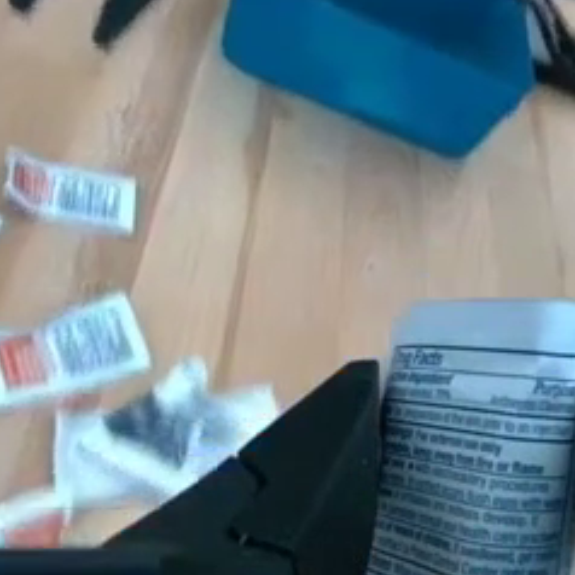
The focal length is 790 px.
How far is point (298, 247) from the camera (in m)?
0.39
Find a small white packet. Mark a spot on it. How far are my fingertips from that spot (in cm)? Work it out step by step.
Where the fingertips would meet: pixel (475, 382), depth ≈ 10.9 cm
Small white packet: pixel (61, 192), depth ≈ 34.5 cm
Forward = object depth - fingertip depth = 34.5 - 10.9 = 23.6 cm
Right of the fingertips ≈ -15.9 cm
Down from the fingertips ≈ -4.3 cm
Distance = √(forward² + right² + down²) = √(23.6² + (-15.9)² + (-4.3)²) = 28.8 cm
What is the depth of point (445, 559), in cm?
9.1
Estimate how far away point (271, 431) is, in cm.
8.0
